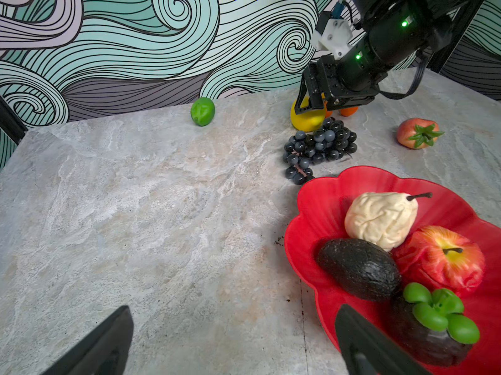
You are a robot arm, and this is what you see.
Which of the image's two halves, right or left, should you print if you want the red apple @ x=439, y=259 in the print? -> right
For the longest reach from an image edge to the dark avocado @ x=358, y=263, should the arm enter from the left or right edge? -> left
If the dark avocado is handed over to where the red apple sits, which way does it travel in the image, right or left? -> right
